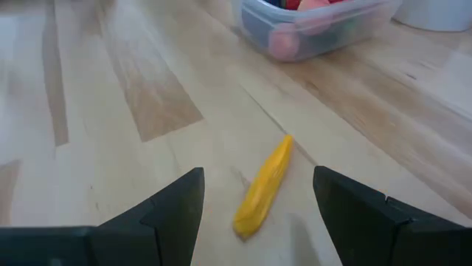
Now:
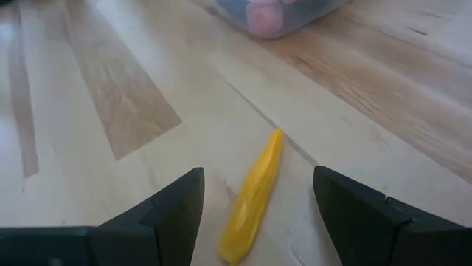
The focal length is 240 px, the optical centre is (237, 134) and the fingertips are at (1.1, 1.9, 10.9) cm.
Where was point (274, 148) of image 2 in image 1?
[286, 149]
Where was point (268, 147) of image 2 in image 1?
[280, 147]
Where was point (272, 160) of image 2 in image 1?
[284, 158]
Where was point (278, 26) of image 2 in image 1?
[294, 53]
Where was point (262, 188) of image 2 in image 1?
[273, 180]
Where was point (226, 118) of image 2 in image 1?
[243, 121]
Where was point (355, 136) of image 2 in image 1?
[354, 150]
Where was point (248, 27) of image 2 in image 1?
[268, 49]
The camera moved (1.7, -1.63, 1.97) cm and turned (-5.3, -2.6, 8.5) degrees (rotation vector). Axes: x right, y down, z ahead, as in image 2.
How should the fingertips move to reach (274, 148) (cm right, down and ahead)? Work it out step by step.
Match in image 1: (286, 149)
Lens distortion: small
With the camera's turn undone = (286, 149) rotated by (5.3, 2.6, -8.5) degrees = (297, 119)
Disparity in y = 119 - 148 = -29 px
Pixels from centre = 119 - 134 = -15 px
Depth = (focal length * move down - pixels from centre * move ahead) / disparity = (240 * (-1.63) - (-15) * 1.97) / (-29) = (-391.2 - (-29.55)) / (-29) = -361.65 / (-29) = 12.5 cm
Right of the camera = (x - centre x) * depth / focal length = (274 - 237) * 12.5 / 240 = 1.9 cm
Down from the camera = (y - centre y) * depth / focal length = (148 - 134) * 12.5 / 240 = 0.7 cm
From the fingertips = (right, down, depth) - fingertips = (1.9, 0.7, 12.5) - (1.1, 1.9, 10.9) = (0.8, -1.2, 1.6) cm
Between the fingers? no
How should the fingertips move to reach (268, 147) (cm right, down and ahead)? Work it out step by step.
Match in image 1: (280, 147)
Lens distortion: small
With the camera's turn undone = (280, 147) rotated by (5.3, 2.6, -8.5) degrees = (291, 117)
Disparity in y = 117 - 147 = -30 px
Pixels from centre = 117 - 134 = -17 px
Depth = (focal length * move down - pixels from centre * move ahead) / disparity = (240 * (-1.63) - (-17) * 1.97) / (-30) = (-391.2 - (-33.49)) / (-30) = -357.71 / (-30) = 11.9 cm
Right of the camera = (x - centre x) * depth / focal length = (268 - 237) * 11.9 / 240 = 1.5 cm
Down from the camera = (y - centre y) * depth / focal length = (147 - 134) * 11.9 / 240 = 0.6 cm
From the fingertips = (right, down, depth) - fingertips = (1.5, 0.6, 11.9) - (1.1, 1.9, 10.9) = (0.4, -1.3, 1.0) cm
Between the fingers? maybe
